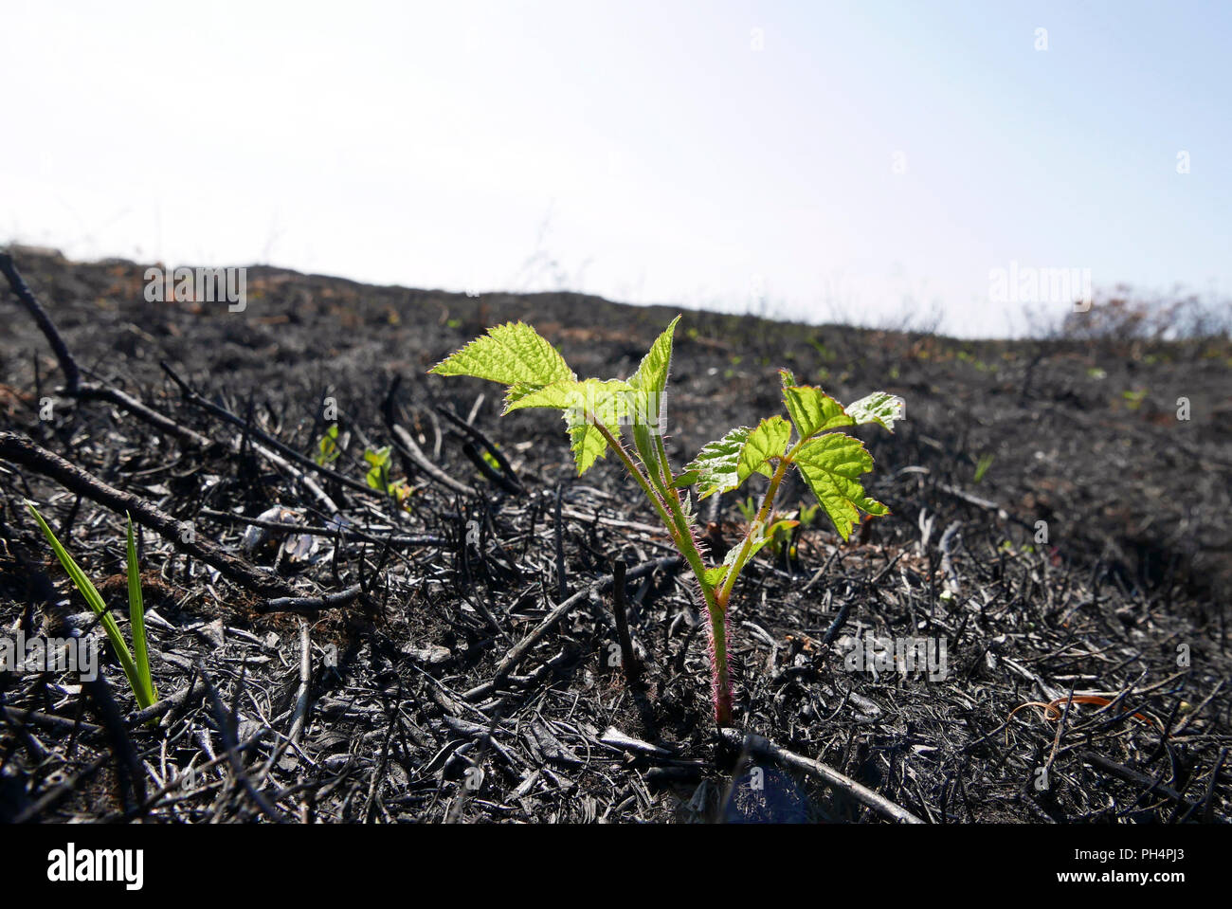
How far away from the viewer does the plant stem located at <694, 563> sit in centimeters? Answer in JSON. Answer: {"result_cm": 21.8}
How far away from the viewer does the charred twig located at <260, 435> sit in centimeters? Answer in JSON. Answer: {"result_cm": 39.4}
How far away from the viewer does the green grass blade located at <90, 599> sit in centimeters? Answer in JSON. Answer: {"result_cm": 21.8}
